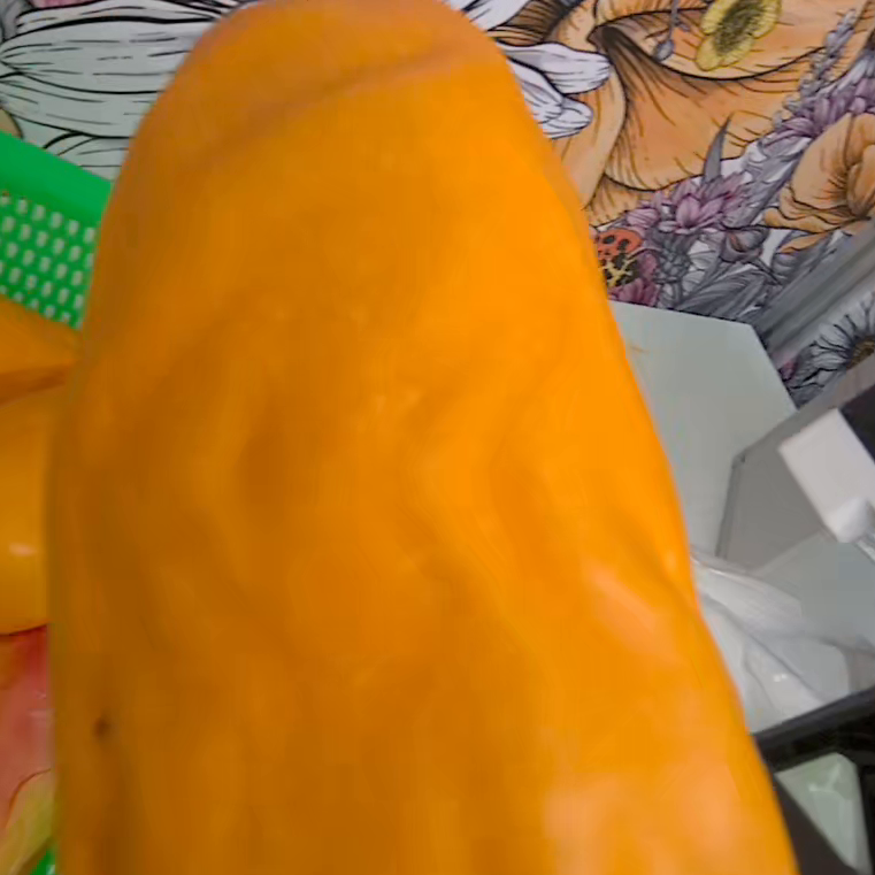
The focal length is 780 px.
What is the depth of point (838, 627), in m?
0.517
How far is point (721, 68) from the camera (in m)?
0.531
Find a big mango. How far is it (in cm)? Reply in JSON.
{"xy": [394, 534], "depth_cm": 6.5}
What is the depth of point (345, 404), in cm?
6.7
